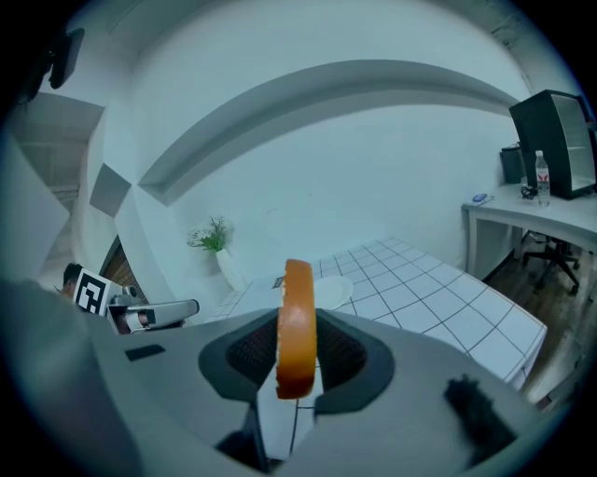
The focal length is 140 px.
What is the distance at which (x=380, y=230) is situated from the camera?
22.80 inches

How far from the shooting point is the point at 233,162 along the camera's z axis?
55.1 centimetres

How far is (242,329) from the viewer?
70mm

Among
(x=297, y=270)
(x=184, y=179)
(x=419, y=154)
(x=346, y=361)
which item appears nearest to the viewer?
(x=346, y=361)

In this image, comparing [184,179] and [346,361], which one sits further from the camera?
[184,179]

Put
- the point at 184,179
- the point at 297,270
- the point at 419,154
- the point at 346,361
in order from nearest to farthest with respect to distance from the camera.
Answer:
the point at 346,361, the point at 297,270, the point at 419,154, the point at 184,179

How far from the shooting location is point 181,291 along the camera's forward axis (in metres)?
0.568

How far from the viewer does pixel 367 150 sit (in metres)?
0.502

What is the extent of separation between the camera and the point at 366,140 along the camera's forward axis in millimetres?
490

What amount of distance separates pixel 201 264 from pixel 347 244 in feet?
2.568

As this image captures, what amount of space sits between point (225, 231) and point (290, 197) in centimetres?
32.7

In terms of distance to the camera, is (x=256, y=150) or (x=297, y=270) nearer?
(x=297, y=270)

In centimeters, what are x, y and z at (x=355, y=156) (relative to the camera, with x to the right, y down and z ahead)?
(23.2, -33.3, 51.3)

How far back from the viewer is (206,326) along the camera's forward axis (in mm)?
68

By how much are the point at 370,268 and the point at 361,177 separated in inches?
14.61

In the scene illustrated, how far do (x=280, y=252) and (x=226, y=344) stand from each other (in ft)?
1.920

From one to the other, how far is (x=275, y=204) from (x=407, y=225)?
611 mm

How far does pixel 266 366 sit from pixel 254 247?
0.600 meters

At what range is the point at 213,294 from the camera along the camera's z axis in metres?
0.737

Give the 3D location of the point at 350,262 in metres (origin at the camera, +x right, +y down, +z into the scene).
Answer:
(0.188, 0.093, 0.502)

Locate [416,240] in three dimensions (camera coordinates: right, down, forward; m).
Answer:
(0.573, 0.017, 0.575)

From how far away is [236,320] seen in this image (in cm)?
8.2

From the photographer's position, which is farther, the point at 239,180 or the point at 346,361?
the point at 239,180
